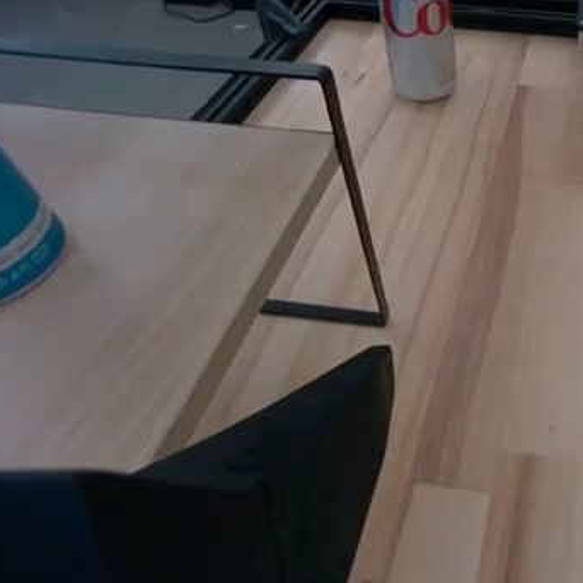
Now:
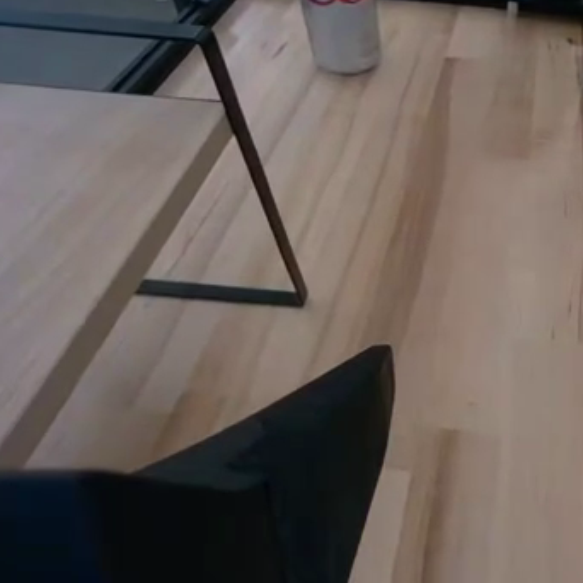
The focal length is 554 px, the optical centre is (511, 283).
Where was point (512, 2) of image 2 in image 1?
[582, 31]
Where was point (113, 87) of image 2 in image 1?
[208, 117]
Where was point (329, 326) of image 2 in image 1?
[410, 346]
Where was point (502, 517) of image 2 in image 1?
[581, 546]
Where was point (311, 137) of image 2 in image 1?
[390, 162]
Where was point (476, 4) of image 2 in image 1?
[547, 33]
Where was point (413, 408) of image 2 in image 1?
[492, 431]
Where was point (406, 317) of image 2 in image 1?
[484, 341]
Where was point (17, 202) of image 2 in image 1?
[157, 225]
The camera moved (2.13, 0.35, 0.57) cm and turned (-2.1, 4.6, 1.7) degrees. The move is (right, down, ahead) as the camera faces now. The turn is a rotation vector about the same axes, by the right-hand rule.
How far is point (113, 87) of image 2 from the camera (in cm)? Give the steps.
In image 1: (208, 117)
Lens distortion: too large to triangulate
Estimated depth ≈ 46.3 cm
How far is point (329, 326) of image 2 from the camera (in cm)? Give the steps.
In image 1: (410, 346)
Lens distortion: small
Corrected for the turn = (410, 346) rotated by (2.1, -4.6, -1.7) degrees = (365, 330)
Shift in x = 365 - 329 = 36 px
Pixels from centre = 365 - 511 = -146 px
Depth = (focal length * move right - pixels from centre * move ahead) / shift = (554 * 2.13 - (-146) * 0.57) / 36 = (1180.02 - (-83.22)) / 36 = 1263.24 / 36 = 35.1 cm
